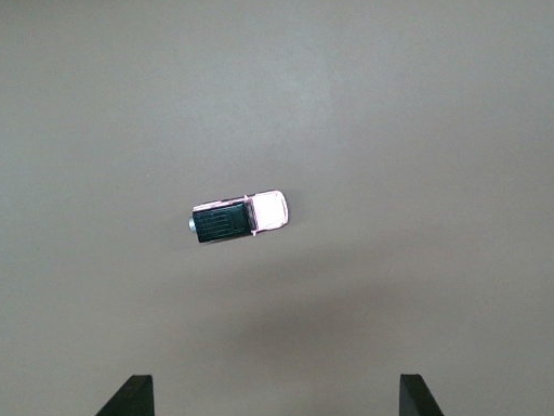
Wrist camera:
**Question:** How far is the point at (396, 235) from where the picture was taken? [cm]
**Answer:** About 59.1cm from the camera.

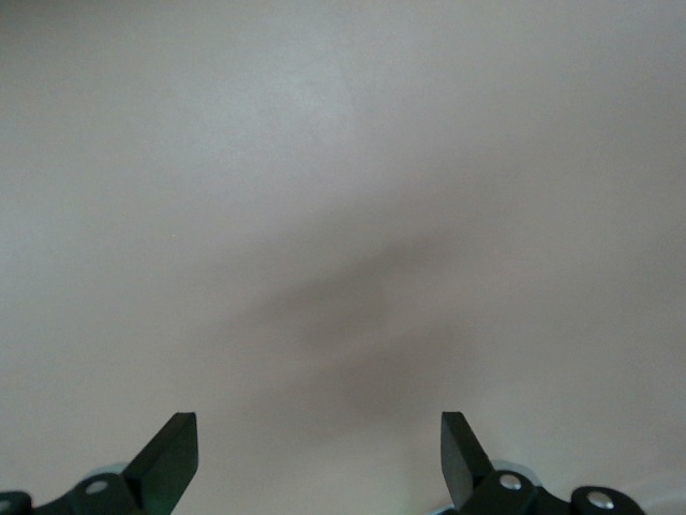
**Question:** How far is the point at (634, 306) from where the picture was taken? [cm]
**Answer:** About 58.7cm from the camera.

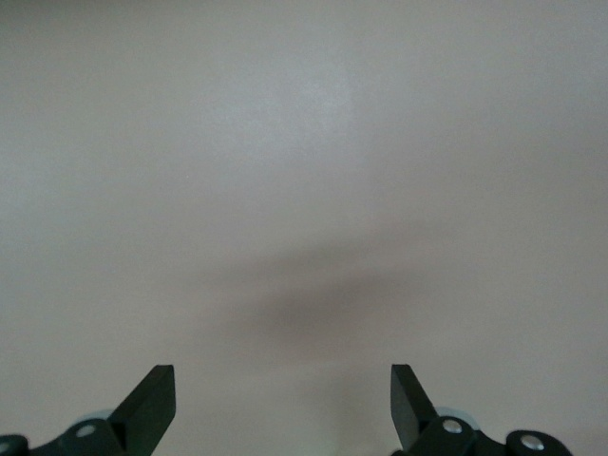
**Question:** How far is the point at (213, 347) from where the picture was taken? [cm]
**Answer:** About 61.8cm from the camera.

